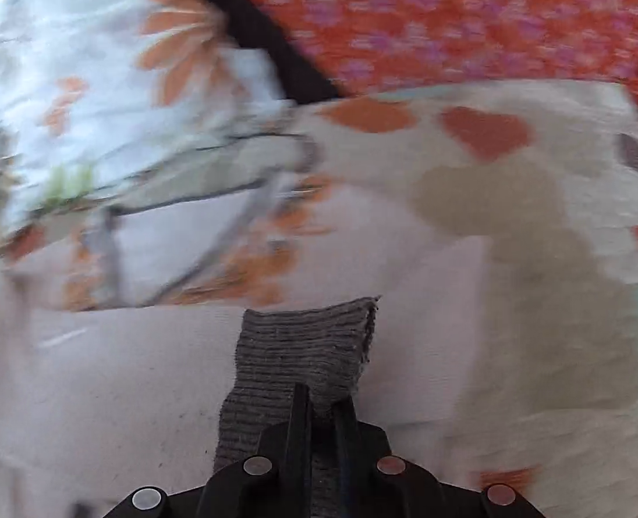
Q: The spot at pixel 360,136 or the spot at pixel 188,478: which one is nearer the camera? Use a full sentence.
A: Depth-wise, of the spot at pixel 360,136 and the spot at pixel 188,478, the nearer is the spot at pixel 188,478.
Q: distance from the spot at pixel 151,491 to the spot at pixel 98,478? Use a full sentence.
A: The spot at pixel 98,478 lies at a distance from the spot at pixel 151,491 of about 15.4 cm.
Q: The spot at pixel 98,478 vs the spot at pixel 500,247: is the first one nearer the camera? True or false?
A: True
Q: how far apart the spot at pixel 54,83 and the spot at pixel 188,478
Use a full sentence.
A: The 3D distance between the spot at pixel 54,83 and the spot at pixel 188,478 comes to 43.5 cm.
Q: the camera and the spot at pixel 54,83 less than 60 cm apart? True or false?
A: True
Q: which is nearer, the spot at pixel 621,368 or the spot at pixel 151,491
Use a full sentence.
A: Comparing the spot at pixel 621,368 with the spot at pixel 151,491, the nearer to the camera is the spot at pixel 151,491.
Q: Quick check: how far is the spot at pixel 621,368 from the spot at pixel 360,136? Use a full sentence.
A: The distance separating the spot at pixel 621,368 and the spot at pixel 360,136 is roughly 27.3 cm.
